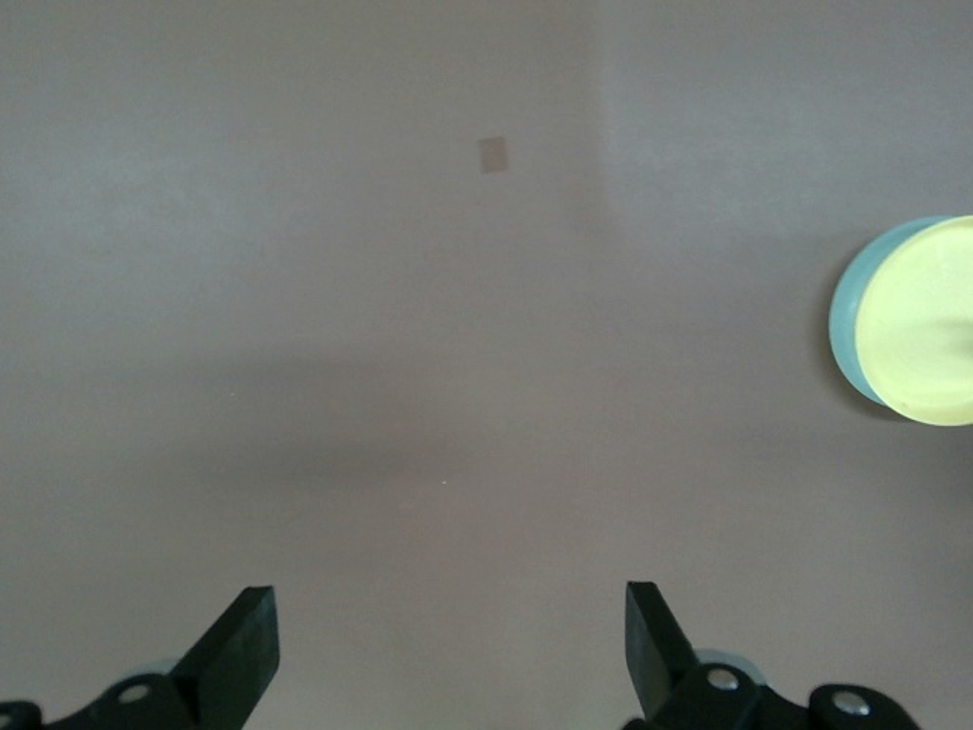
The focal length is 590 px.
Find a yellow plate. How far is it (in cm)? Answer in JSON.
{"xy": [914, 326], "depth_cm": 53.6}
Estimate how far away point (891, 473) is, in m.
0.578
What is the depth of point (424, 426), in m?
0.584
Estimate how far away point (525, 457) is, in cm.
58.7
